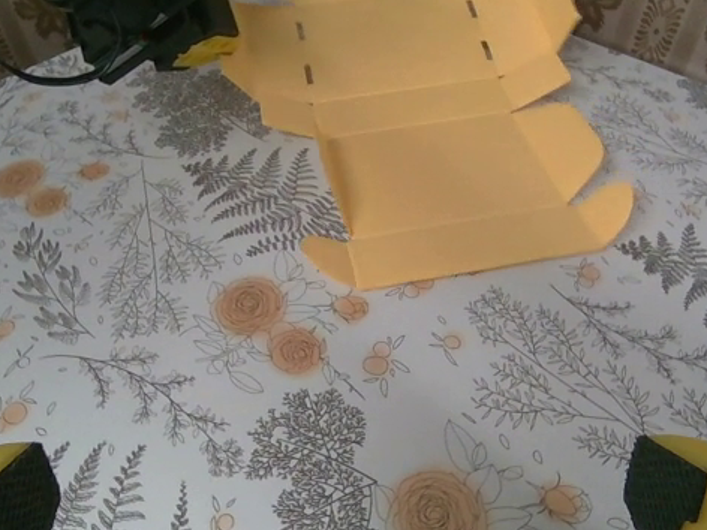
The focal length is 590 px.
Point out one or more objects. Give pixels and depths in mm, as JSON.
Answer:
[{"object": "box", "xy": [451, 113], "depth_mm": 434}]

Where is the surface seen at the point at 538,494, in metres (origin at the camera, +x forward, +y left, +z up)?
(0.259, -0.080, -0.100)

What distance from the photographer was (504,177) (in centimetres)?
38.6

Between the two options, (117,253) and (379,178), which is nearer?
(117,253)

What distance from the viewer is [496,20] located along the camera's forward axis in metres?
0.48

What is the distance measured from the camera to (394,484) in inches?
10.38

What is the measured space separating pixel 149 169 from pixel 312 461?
24.6cm

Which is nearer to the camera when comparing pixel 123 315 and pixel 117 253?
pixel 123 315

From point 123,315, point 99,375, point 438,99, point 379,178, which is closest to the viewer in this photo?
point 99,375

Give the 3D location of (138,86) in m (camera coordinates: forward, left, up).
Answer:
(0.481, 0.181, 0.151)

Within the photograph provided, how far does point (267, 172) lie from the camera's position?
1.323 ft

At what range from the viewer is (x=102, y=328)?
12.70 inches

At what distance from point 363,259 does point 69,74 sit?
0.34m

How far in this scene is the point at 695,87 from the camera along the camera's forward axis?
0.45 meters

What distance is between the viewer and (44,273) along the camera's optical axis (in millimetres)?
349

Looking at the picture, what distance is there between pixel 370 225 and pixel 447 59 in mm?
187

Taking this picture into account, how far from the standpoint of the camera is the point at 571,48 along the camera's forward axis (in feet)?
1.63

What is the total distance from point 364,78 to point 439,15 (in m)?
0.09
